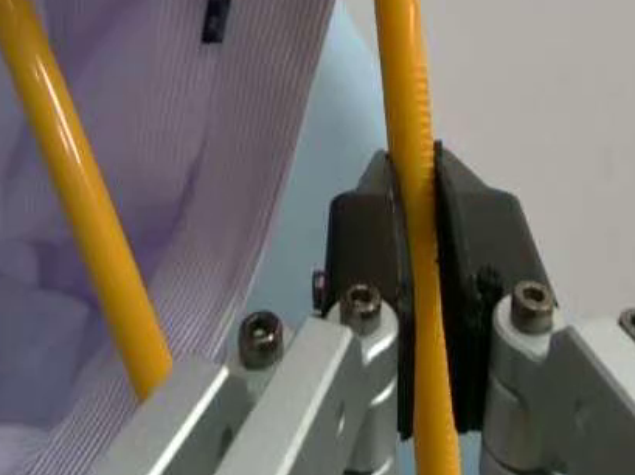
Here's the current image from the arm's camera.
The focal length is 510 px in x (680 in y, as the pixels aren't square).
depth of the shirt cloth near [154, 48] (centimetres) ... 16.9
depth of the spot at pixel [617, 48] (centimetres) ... 48.3
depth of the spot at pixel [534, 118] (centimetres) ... 52.0
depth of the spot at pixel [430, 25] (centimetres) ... 53.6
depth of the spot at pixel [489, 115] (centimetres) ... 53.4
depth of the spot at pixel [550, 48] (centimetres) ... 50.3
